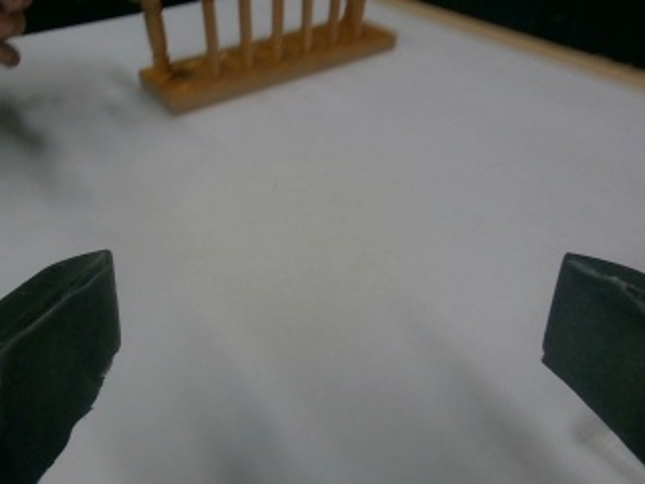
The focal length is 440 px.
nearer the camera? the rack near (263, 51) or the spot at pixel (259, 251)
the spot at pixel (259, 251)
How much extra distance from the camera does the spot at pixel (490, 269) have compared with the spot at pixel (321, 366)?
4.6 cm
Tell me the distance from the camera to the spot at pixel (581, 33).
151.0 cm
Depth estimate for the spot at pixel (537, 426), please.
17.4 cm
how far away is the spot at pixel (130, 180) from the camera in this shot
27.0 cm
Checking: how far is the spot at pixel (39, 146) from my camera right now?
29.4 cm
